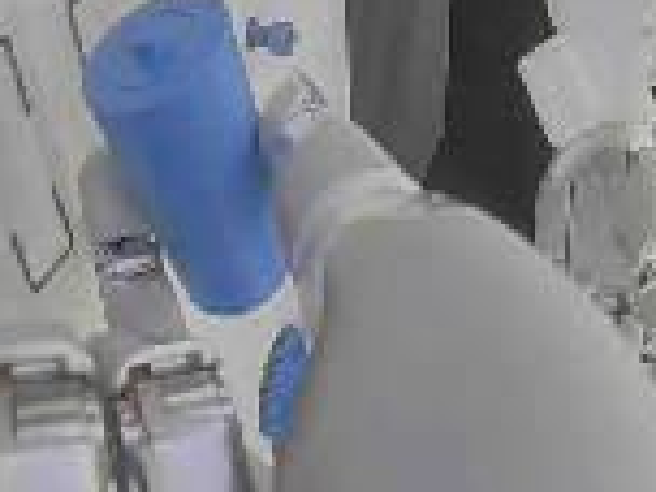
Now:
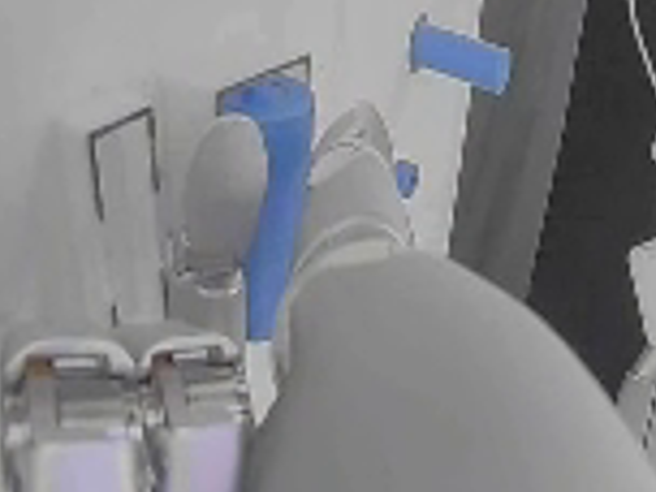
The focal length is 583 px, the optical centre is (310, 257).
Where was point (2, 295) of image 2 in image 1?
out of view
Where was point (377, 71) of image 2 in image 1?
out of view
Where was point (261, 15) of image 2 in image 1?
out of view
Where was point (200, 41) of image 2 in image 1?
out of view
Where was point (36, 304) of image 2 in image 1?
out of view
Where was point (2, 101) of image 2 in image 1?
out of view
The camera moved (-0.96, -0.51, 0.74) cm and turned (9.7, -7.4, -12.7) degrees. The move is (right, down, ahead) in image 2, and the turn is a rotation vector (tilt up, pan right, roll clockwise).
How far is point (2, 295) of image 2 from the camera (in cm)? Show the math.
In image 1: out of view, so can't triangulate
Depth ≈ 12.3 cm
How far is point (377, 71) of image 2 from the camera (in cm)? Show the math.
In image 1: out of view, so can't triangulate
Depth ≈ 23.6 cm
